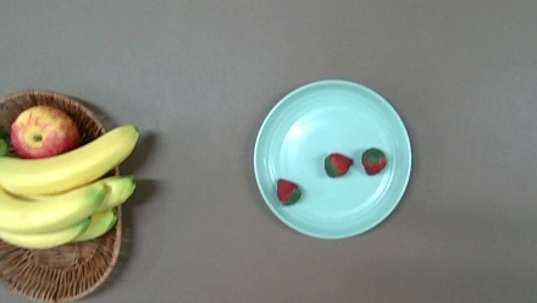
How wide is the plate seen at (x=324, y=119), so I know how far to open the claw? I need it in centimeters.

19.8

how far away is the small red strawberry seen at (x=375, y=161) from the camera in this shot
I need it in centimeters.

59.4

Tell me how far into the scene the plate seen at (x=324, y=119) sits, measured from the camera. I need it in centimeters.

61.5

